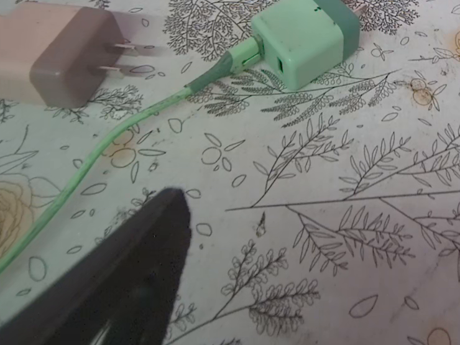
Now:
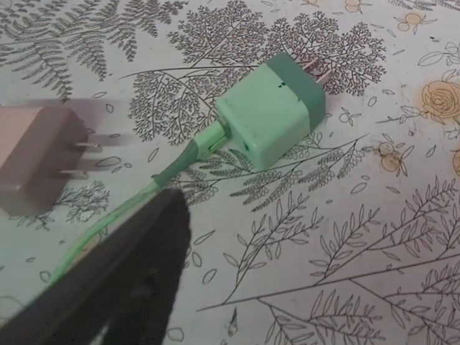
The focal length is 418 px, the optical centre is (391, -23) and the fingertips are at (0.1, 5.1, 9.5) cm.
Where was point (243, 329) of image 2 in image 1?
[271, 232]
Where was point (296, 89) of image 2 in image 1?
[331, 13]
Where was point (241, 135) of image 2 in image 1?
[275, 51]
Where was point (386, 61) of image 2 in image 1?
[420, 6]
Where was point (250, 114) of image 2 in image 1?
[286, 32]
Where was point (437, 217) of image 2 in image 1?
out of view
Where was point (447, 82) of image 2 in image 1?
out of view
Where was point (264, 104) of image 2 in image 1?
[300, 24]
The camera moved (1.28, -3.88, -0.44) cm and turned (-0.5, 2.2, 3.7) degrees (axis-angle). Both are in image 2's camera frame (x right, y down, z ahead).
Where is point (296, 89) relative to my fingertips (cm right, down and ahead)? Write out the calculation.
Same point in image 1: (331, 13)
Lens distortion: small, but non-square pixels can throw off triangulation
Depth by eye: about 23.2 cm
Right of the camera: about -5.3 cm
Down from the camera: about 5.8 cm
From the fingertips = (right, down, depth) - fingertips = (-5.3, 5.8, 23.2) - (0.1, 5.1, 9.5) = (-5.4, 0.7, 13.7) cm
Is that point where the fingertips would close? no
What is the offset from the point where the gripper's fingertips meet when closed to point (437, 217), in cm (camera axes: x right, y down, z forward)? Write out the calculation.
Same point in image 1: out of view, so can't triangulate
Depth by eye: about 21.8 cm
Right of the camera: about 2.4 cm
Down from the camera: about 11.7 cm
From the fingertips = (right, down, depth) - fingertips = (2.4, 11.7, 21.8) - (0.1, 5.1, 9.5) = (2.3, 6.6, 12.3) cm
Is that point where the fingertips would close? no
